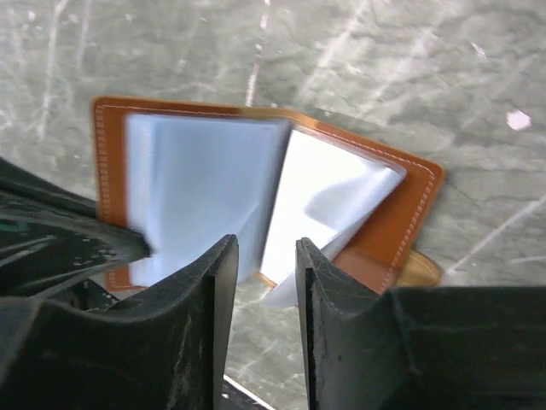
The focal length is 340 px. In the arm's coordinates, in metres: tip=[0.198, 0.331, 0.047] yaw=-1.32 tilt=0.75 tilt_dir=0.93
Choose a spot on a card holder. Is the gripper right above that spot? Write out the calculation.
Card holder: pixel (384, 241)
Where the gripper would land: (295, 224)
Gap right in the picture ≈ 0.041 m
Gap up in the picture ≈ -0.004 m
Picture right, in the arm's axes = (cos(yaw), sin(yaw)) = (cos(-1.32), sin(-1.32)) = (0.248, -0.969)
Picture up, in the arm's axes = (-sin(yaw), cos(yaw)) = (0.969, 0.248)
Move = gap right * picture right + gap up * picture up = 0.041 * (0.248, -0.969) + (-0.004) * (0.969, 0.248) = (0.006, -0.041) m
Target = tip + move = (0.198, 0.331) + (0.006, -0.041) = (0.204, 0.290) m
Length of the move = sqrt(0.006^2 + (-0.041)^2) = 0.041 m
Lined up (within 0.02 m)? 0.041 >= 0.02, so no
